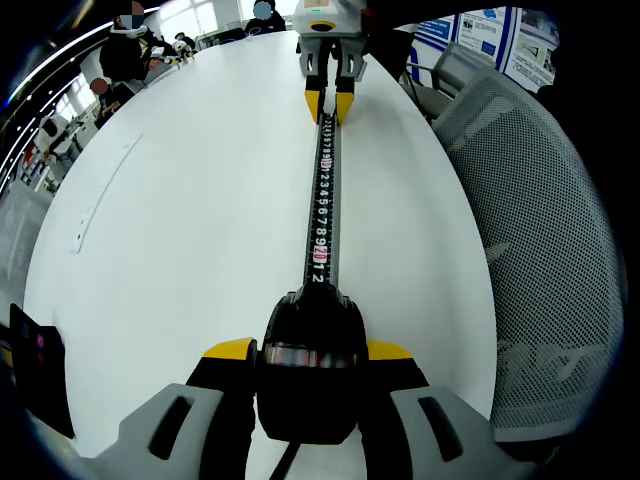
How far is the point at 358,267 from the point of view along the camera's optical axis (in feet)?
0.575

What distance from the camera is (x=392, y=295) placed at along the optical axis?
0.164 meters

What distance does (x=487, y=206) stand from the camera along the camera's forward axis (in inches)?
7.94

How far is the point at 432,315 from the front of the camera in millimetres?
156

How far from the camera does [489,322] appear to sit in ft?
0.490

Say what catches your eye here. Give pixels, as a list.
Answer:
- grey mesh chair (530,251)

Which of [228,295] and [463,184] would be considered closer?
[228,295]

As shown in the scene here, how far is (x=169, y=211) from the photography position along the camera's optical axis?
0.208 m

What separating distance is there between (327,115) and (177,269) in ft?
0.884

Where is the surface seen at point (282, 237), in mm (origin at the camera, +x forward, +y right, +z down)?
(188, -30, -5)

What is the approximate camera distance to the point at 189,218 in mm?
201

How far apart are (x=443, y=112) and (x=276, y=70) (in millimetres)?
417

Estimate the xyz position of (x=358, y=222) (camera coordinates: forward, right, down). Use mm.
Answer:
(194, 40, -19)

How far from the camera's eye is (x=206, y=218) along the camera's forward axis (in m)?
0.200

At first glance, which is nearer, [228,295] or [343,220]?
[228,295]

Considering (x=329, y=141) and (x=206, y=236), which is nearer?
(x=206, y=236)

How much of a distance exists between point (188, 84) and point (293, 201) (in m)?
0.663

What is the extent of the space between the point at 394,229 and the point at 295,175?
118mm
